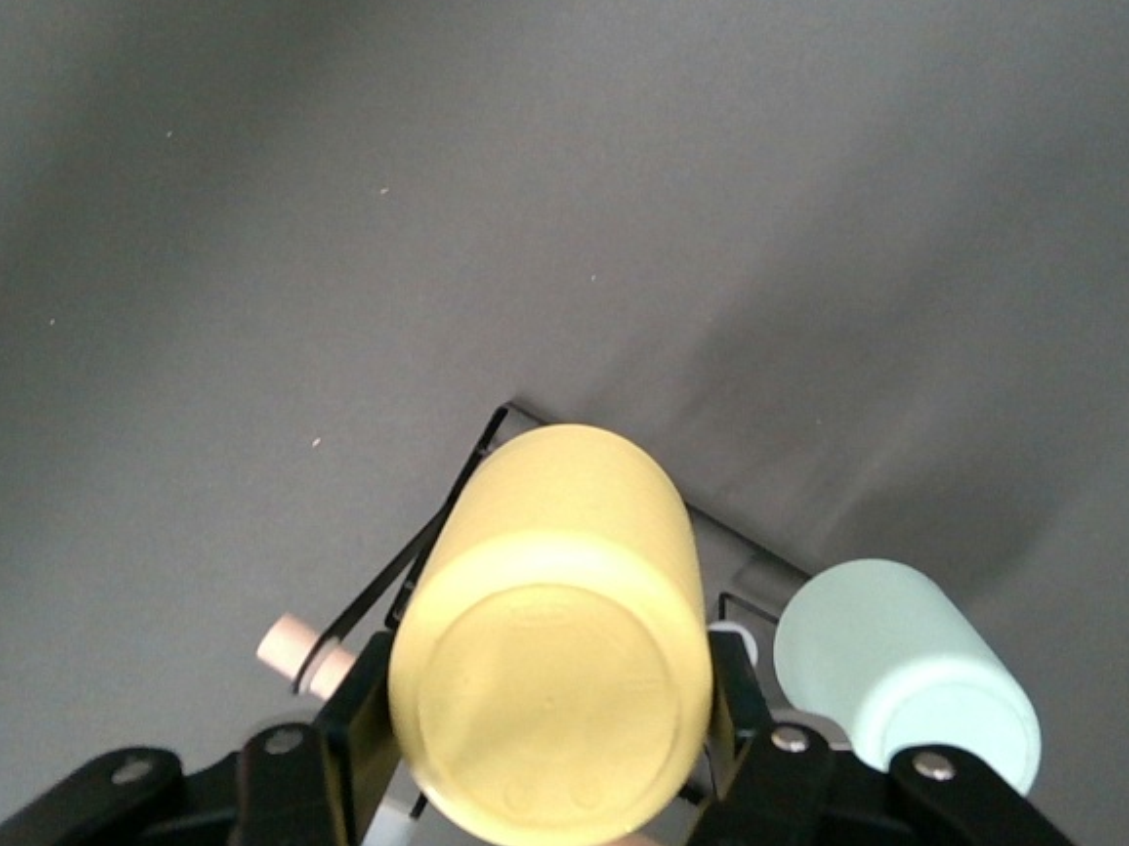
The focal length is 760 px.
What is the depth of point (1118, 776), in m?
0.39
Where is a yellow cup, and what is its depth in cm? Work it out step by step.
Position in the image: (549, 653)
Edges: (395, 638), (706, 638)
Size in the image = 706 − 395 = 311 px
Physical size ≈ 5.6 cm
Depth = focal length × physical size / size in the image = 760 × 5.6 / 311 = 13.7 cm
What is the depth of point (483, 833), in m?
0.14
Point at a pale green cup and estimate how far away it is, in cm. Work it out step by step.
Position in the image: (909, 673)
Edges: (797, 593), (1037, 778)
Size in the image = √((1037 − 797)² + (778 − 593)²) = 303 px
Physical size ≈ 10.0 cm
Depth = focal length × physical size / size in the image = 760 × 10.0 / 303 = 25.1 cm
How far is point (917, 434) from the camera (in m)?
0.37
